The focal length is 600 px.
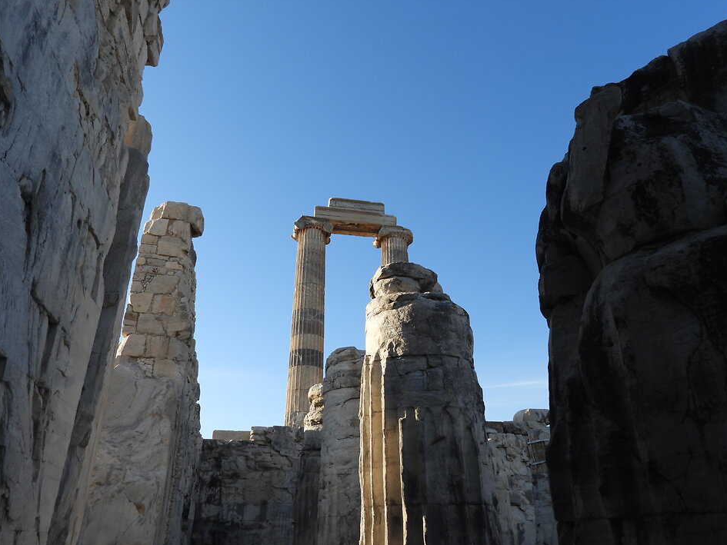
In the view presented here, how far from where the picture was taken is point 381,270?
8093 mm

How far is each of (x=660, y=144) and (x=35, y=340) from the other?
113 inches

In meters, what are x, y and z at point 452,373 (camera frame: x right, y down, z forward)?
(1.06, 1.20, 7.14)

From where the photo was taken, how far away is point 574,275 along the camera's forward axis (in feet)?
8.45

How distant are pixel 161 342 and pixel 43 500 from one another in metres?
4.99

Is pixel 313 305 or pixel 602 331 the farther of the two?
pixel 313 305

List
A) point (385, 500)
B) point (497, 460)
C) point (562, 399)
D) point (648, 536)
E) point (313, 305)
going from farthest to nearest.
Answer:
point (313, 305), point (497, 460), point (385, 500), point (562, 399), point (648, 536)

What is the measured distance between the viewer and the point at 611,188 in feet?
6.96

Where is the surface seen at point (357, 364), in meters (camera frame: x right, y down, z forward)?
(-0.11, 1.64, 10.70)

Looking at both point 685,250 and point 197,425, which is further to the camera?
point 197,425

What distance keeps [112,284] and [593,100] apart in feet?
12.3

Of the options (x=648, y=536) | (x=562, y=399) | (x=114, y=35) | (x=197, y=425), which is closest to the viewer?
(x=648, y=536)

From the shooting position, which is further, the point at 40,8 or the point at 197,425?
the point at 197,425

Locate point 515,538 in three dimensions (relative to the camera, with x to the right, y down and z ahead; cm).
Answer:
(306, 538, 1215)

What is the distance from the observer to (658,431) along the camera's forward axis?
1.80 metres

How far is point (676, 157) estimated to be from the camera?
2.00 m

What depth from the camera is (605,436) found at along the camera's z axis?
6.53 feet

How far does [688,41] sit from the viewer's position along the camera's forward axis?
240 cm

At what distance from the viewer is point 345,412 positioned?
33.6ft

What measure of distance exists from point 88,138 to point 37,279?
108cm

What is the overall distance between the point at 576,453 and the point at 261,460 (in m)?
10.7

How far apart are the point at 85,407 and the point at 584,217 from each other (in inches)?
139

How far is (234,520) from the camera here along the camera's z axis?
36.8 feet
